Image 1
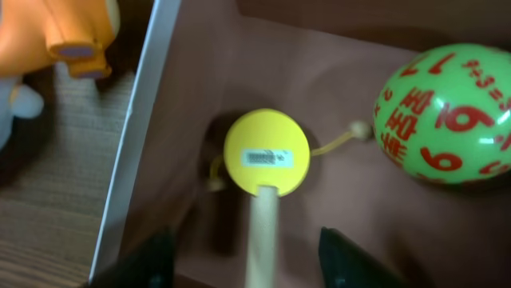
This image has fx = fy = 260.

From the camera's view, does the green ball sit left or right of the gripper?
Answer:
right
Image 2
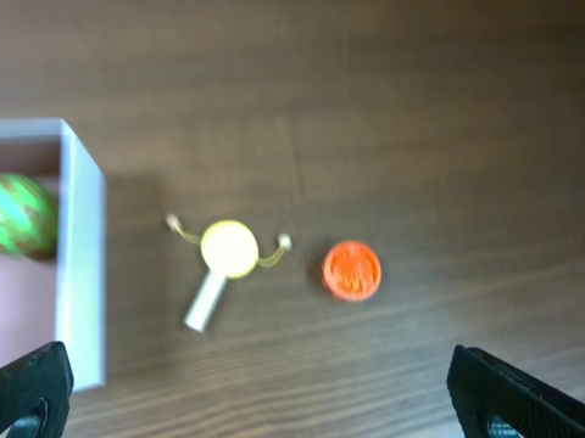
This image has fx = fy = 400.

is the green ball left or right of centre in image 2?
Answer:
left
